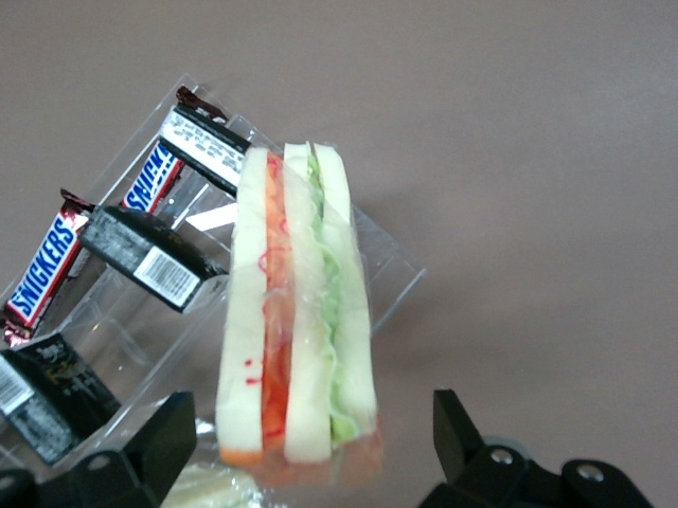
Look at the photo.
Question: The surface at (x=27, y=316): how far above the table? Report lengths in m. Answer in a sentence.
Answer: It's 0.041 metres up.

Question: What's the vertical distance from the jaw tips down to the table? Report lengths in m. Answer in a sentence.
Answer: The drop is 0.208 metres.

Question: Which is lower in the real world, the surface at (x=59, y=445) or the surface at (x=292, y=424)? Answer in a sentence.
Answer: The surface at (x=59, y=445) is lower.

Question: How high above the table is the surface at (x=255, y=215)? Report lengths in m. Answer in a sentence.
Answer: Its height is 0.188 metres.

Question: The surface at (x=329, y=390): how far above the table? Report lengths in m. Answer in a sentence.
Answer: It's 0.235 metres up.

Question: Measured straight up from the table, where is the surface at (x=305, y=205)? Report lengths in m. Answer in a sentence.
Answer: Its height is 0.177 metres.

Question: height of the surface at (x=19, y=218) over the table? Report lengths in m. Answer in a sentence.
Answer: Its height is 0.000 metres.

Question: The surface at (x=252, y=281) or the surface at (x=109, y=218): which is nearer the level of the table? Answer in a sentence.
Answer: The surface at (x=109, y=218) is lower.

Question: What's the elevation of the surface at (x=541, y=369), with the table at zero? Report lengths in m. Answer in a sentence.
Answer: Its height is 0.000 metres.

